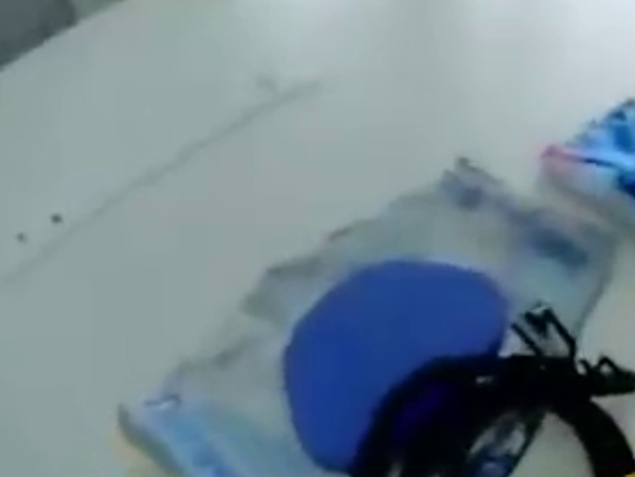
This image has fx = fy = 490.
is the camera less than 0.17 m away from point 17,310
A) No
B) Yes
A
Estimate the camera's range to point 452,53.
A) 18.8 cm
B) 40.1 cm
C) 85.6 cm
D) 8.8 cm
B
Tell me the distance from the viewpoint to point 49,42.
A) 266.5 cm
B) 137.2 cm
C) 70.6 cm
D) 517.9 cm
C
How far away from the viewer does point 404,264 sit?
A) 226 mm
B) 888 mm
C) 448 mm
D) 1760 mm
A
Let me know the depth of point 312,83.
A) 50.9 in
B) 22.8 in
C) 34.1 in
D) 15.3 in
D
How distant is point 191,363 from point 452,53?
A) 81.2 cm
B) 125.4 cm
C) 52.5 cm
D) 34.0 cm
D
